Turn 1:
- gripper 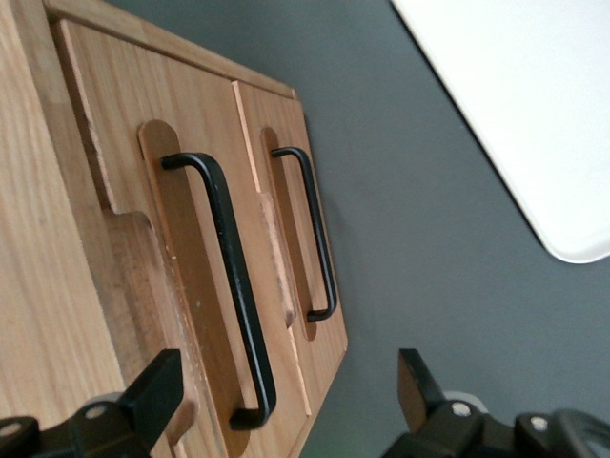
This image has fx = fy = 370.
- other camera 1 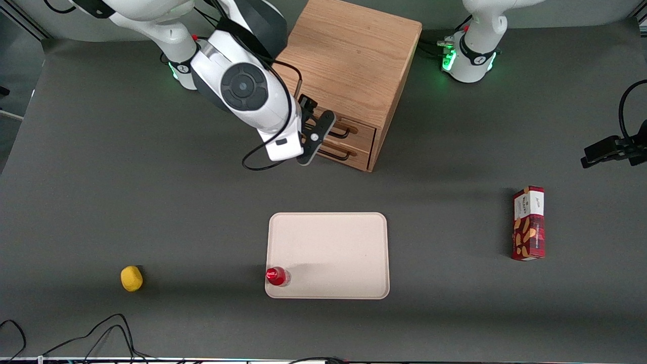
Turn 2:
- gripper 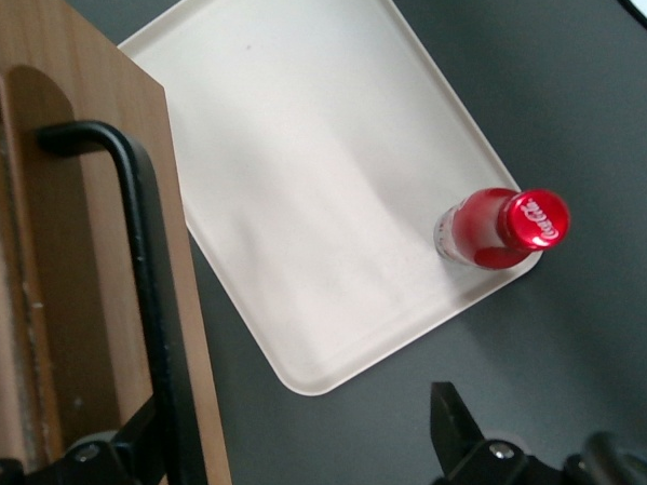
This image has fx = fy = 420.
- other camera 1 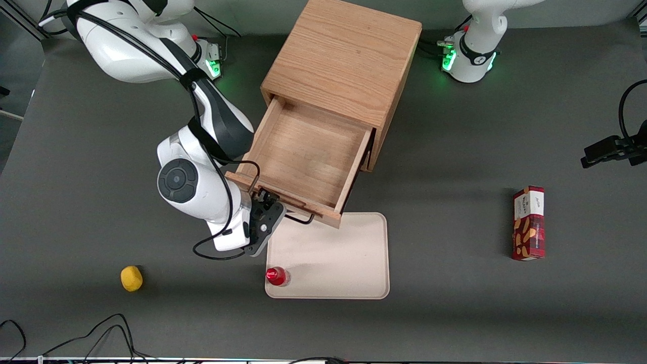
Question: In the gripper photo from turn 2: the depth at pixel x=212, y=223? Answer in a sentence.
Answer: The z-distance from the camera to pixel x=212, y=223 is 15.9 inches.

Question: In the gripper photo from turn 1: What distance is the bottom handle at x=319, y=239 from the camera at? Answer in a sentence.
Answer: In camera coordinates, the bottom handle at x=319, y=239 has a depth of 13.8 inches.

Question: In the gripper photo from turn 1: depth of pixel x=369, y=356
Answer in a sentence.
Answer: The distance between the lens and pixel x=369, y=356 is 19.7 inches.

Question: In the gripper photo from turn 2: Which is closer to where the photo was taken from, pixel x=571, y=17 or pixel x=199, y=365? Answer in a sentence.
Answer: Between pixel x=199, y=365 and pixel x=571, y=17, the nearer to the camera turns out to be pixel x=199, y=365.

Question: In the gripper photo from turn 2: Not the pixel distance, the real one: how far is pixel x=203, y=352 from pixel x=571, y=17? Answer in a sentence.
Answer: Between pixel x=203, y=352 and pixel x=571, y=17, the distance is 16.0 inches.

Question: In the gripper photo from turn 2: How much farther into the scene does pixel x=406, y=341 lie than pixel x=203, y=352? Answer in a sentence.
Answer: Subtracting the depth of pixel x=203, y=352 from that of pixel x=406, y=341 gives 6.2 inches.

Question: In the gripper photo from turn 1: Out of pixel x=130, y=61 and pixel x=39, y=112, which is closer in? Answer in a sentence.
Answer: Depth-wise, of pixel x=130, y=61 and pixel x=39, y=112, the nearer is pixel x=39, y=112.

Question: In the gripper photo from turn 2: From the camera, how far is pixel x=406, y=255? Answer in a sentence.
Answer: From the lens, pixel x=406, y=255 is about 14.9 inches away.

